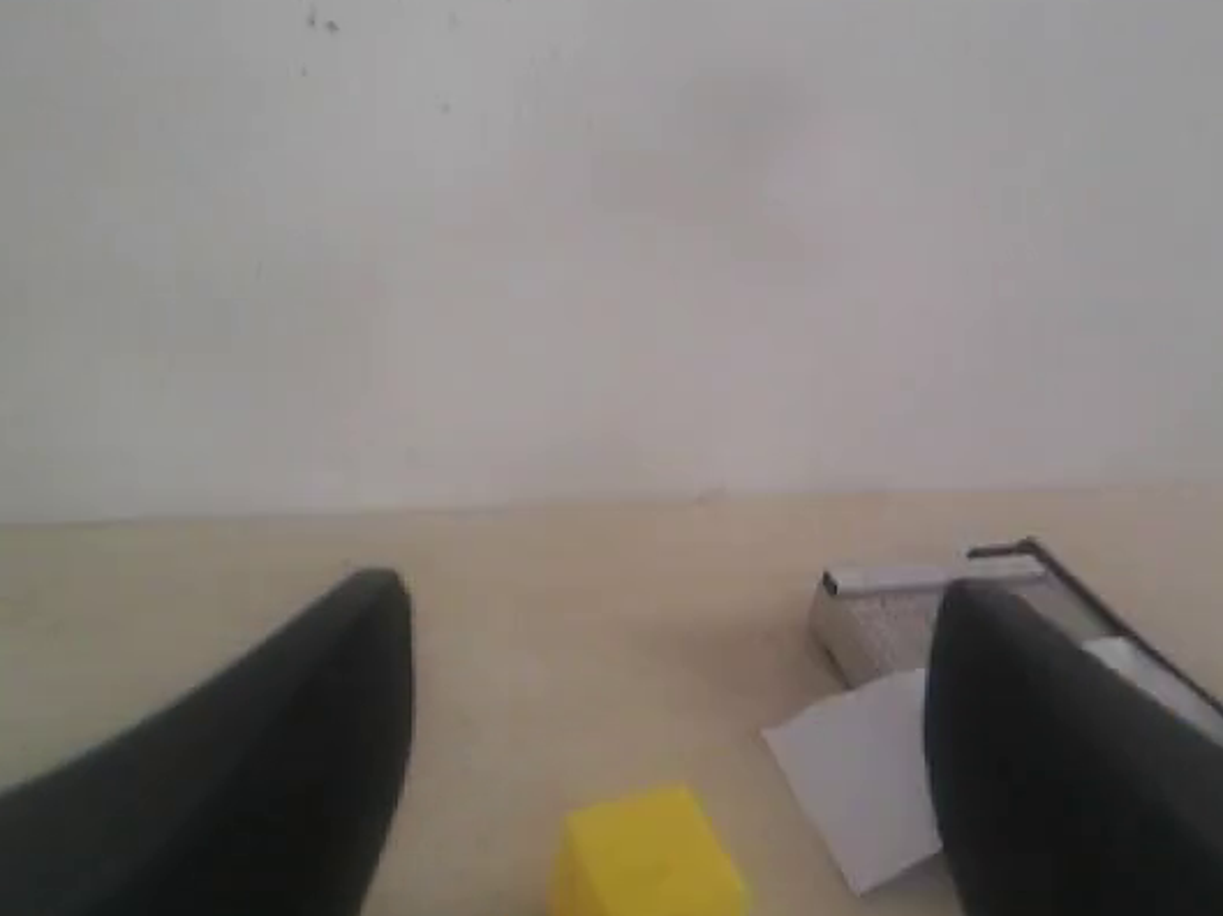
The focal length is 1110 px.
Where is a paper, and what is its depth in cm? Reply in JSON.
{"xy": [849, 752], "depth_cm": 61.0}
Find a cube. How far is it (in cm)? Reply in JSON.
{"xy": [650, 896], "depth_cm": 45.6}
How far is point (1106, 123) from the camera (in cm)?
76.5
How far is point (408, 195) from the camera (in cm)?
64.0
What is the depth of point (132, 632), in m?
0.617
